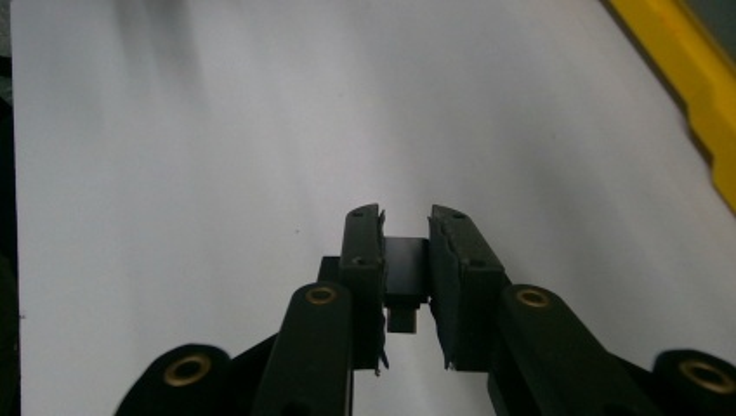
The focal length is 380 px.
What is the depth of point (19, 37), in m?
0.222
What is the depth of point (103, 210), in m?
0.184
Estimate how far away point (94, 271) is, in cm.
17.5
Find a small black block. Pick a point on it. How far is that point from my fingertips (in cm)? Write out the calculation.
Where the fingertips would meet: at (397, 229), depth ~ 11.2 cm
Small black block: at (405, 264), depth ~ 8.9 cm
Forward = object depth - fingertip depth = 8.9 - 11.2 = -2.3 cm
Right of the fingertips ~ 0.0 cm
Down from the fingertips ~ 0.7 cm
Total distance = sqrt(forward**2 + right**2 + down**2) = sqrt((-2.3)**2 + 0.0**2 + 0.7**2) = 2.4 cm
